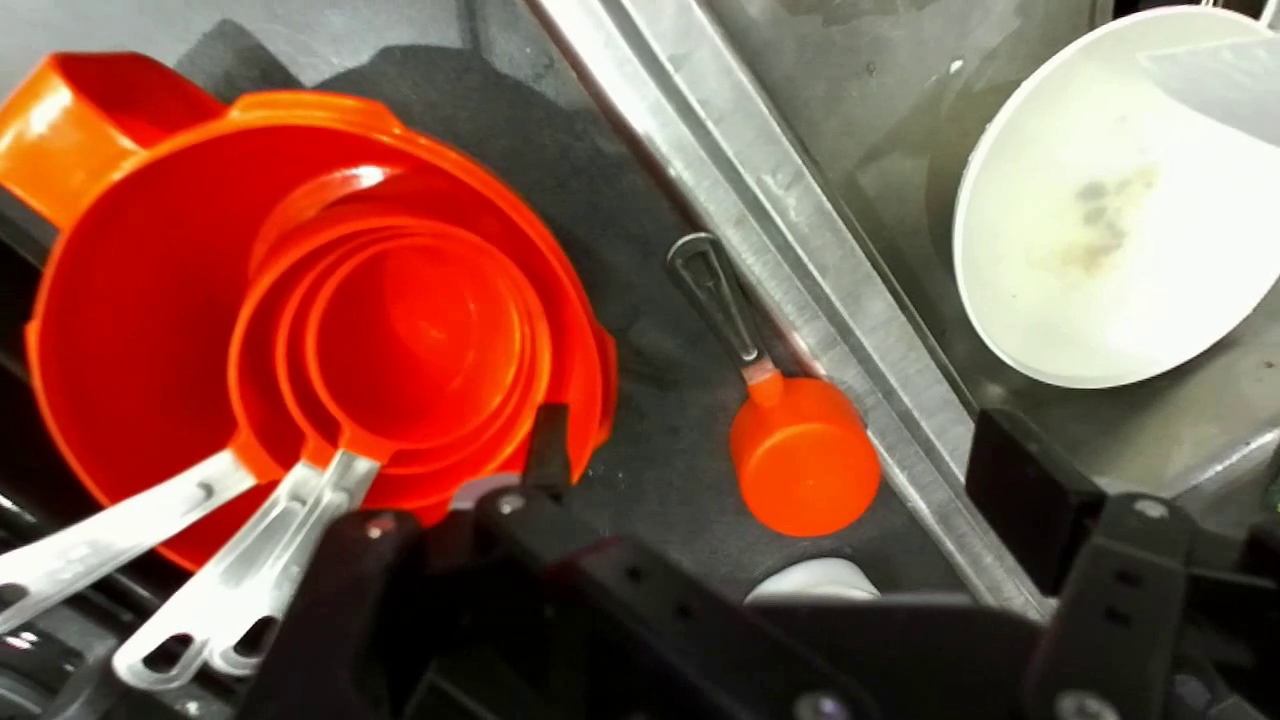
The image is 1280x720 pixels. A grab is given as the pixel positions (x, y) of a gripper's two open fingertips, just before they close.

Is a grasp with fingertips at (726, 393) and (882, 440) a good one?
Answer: Yes

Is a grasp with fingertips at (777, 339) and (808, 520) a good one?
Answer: Yes

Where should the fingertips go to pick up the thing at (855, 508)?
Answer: [[709, 471], [882, 403]]

